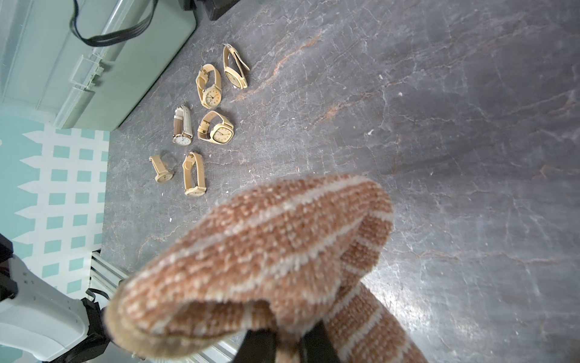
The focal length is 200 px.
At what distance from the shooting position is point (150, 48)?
40.0 cm

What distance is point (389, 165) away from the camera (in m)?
0.227

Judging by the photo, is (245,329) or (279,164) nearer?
(245,329)

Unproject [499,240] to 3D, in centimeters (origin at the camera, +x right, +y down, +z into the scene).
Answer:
(19.1, 5.3, 18.1)

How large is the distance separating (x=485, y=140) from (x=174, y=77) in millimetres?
532

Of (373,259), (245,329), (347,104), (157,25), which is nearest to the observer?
(245,329)

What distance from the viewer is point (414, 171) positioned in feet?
0.706

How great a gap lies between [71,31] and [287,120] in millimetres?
392

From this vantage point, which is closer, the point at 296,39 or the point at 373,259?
the point at 373,259

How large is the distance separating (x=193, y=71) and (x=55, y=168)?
1.611ft

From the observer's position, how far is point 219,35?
38.0 cm

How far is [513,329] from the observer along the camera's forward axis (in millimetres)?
174

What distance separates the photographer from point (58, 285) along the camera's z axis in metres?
0.570

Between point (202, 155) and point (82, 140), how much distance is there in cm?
48.4

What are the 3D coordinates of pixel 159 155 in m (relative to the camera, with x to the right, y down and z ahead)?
(-0.286, -0.043, 0.463)

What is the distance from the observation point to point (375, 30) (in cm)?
24.2

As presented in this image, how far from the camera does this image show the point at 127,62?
1.330 feet
